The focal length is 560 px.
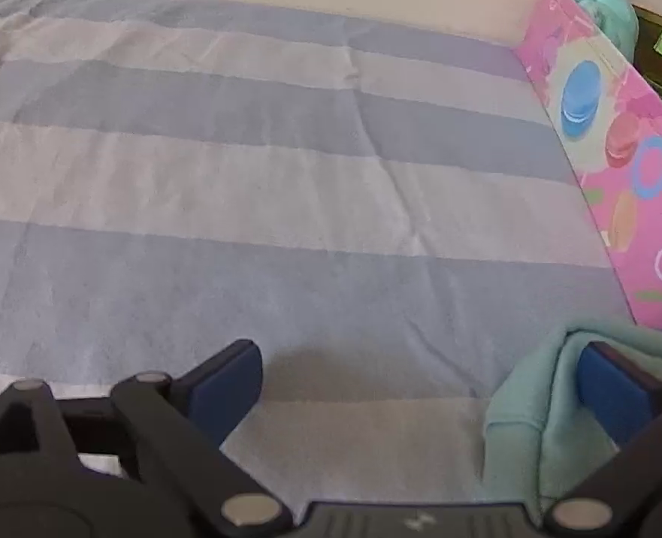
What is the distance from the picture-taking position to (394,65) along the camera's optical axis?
1.084ft

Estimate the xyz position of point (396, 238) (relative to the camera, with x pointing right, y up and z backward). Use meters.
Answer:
(0.026, 0.012, -0.220)

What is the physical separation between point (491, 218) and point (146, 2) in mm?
267

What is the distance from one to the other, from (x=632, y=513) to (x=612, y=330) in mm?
131

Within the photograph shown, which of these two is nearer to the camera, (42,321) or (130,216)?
(42,321)

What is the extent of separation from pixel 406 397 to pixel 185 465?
10.9 centimetres

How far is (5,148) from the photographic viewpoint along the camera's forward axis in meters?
0.211

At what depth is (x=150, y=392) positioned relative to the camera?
10.0 centimetres

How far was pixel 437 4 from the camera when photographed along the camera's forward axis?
15.26 inches

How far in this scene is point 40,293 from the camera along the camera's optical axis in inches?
6.71

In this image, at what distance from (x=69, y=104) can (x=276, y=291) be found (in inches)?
5.69

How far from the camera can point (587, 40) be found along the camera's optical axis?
282 mm

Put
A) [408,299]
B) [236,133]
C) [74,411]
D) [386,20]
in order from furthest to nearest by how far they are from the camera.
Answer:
[386,20], [236,133], [408,299], [74,411]

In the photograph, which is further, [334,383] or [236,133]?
[236,133]

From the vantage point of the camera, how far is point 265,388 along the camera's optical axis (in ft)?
0.545

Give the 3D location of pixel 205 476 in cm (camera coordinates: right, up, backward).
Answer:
(-1.8, -2.8, -7.2)

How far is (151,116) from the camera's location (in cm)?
24.5

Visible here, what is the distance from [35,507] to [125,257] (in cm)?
13.8

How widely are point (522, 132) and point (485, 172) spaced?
0.061 meters

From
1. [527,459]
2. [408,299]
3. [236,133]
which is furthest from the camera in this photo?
[236,133]

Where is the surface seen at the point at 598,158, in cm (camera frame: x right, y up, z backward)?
(13.5, 5.5, -25.8)

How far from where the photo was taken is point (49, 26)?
0.953 feet

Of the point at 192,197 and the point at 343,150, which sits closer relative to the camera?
the point at 192,197
